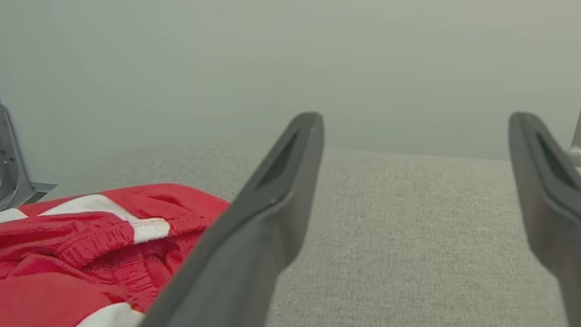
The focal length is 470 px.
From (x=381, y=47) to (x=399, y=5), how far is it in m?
0.070

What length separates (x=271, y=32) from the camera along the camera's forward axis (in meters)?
0.707

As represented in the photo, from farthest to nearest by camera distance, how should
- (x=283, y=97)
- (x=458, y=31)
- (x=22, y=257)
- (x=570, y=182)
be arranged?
1. (x=283, y=97)
2. (x=458, y=31)
3. (x=22, y=257)
4. (x=570, y=182)

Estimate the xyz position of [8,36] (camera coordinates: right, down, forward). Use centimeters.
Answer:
(-43.8, -20.2, 80.6)

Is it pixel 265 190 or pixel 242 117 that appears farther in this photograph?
pixel 242 117

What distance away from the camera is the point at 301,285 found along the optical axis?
0.321 meters

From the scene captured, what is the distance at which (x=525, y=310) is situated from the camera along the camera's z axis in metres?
0.285

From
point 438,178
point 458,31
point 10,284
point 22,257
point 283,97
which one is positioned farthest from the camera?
point 283,97

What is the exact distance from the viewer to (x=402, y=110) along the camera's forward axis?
28.69 inches

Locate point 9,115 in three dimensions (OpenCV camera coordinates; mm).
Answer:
(-468, -86, 887)

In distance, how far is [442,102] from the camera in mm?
707

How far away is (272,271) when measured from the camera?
0.082 meters

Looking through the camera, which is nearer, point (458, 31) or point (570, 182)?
point (570, 182)

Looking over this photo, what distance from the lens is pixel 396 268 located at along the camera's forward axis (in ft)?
1.066

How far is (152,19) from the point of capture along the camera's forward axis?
2.423 ft

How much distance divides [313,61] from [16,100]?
0.507m

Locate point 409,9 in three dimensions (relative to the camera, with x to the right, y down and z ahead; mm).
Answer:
(169, -225, 643)

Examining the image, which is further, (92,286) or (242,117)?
(242,117)

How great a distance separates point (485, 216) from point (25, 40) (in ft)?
2.483

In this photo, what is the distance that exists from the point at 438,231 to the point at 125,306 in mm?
215

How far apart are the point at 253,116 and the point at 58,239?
50.2 cm

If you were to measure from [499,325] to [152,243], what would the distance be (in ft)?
0.736

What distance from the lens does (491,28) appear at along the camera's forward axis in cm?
62.8
